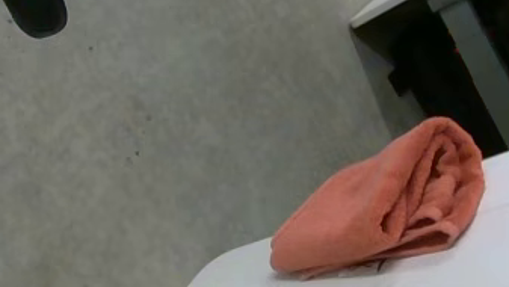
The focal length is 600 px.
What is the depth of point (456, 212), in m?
0.59
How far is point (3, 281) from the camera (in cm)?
69.6
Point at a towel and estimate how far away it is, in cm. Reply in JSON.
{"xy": [405, 201], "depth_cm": 59.9}
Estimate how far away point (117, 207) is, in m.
0.86
